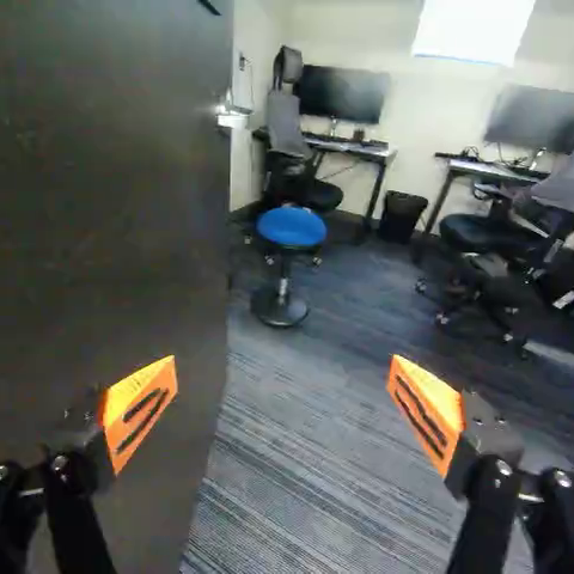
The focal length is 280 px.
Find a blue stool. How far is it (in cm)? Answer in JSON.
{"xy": [293, 232], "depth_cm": 127.5}
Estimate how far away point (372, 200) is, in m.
2.718
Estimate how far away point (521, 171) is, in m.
2.061
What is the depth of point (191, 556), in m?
0.761
